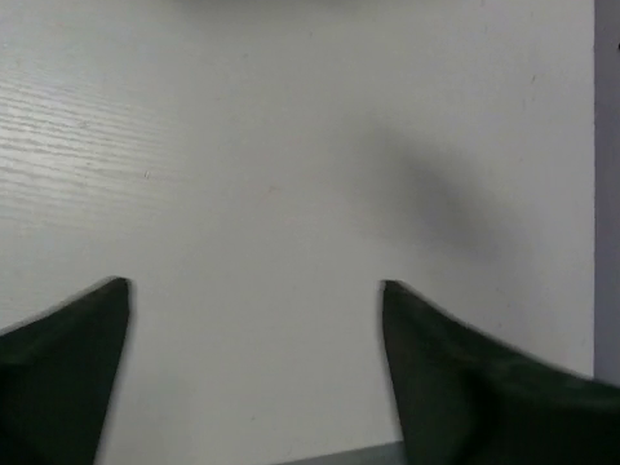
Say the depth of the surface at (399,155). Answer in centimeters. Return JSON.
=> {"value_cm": 48.1}
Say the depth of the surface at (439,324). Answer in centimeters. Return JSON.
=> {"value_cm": 10.7}
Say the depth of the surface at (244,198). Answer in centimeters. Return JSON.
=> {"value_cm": 37.3}
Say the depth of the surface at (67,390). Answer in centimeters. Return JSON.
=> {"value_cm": 10.0}
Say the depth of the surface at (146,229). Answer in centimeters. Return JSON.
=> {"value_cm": 32.4}
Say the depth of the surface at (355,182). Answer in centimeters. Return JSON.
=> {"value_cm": 44.4}
